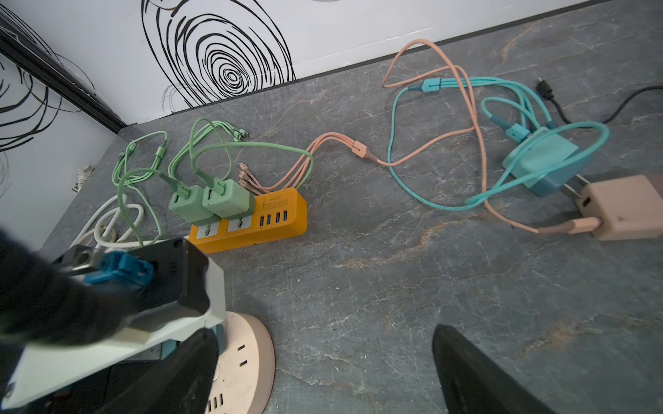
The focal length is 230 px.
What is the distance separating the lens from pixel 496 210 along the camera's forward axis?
223 millimetres

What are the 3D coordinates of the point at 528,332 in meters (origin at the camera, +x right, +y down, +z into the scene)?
(0.157, 0.091, 0.177)

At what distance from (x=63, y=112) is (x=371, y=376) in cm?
87.8

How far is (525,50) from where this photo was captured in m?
0.296

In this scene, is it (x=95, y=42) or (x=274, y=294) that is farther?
(x=95, y=42)

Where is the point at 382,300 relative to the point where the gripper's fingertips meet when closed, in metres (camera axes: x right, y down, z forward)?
(0.057, 0.035, 0.128)

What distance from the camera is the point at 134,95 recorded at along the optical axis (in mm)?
607

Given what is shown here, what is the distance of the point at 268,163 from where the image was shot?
0.369 meters

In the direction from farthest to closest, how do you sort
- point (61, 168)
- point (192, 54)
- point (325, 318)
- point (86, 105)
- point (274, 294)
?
point (86, 105)
point (61, 168)
point (192, 54)
point (274, 294)
point (325, 318)

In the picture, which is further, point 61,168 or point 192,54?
point 61,168

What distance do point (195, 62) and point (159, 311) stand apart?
0.564 m

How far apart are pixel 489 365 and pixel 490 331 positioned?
0.151 metres

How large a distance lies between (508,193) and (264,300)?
27.6 cm

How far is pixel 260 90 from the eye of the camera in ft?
1.631

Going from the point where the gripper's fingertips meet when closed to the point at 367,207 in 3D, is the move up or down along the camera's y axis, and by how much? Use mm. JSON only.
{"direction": "up", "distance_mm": 48}

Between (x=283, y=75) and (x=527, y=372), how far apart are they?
21.38 inches

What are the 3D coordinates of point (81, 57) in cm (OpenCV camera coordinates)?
(-57.2, -32.6, 54.5)

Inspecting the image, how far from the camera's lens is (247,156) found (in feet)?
1.294

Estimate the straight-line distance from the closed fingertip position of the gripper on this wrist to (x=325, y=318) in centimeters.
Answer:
14.9

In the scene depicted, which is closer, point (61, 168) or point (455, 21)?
point (455, 21)

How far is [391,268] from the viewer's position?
23.2cm

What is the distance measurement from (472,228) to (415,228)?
5.1 cm

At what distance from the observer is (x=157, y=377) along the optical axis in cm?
6.6

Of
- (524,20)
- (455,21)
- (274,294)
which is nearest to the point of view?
(274,294)

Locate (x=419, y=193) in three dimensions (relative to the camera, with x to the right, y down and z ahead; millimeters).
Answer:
(106, -12, 258)

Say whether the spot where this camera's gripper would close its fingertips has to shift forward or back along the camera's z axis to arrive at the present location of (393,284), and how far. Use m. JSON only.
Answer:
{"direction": "forward", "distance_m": 0.131}

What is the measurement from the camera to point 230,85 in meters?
0.531
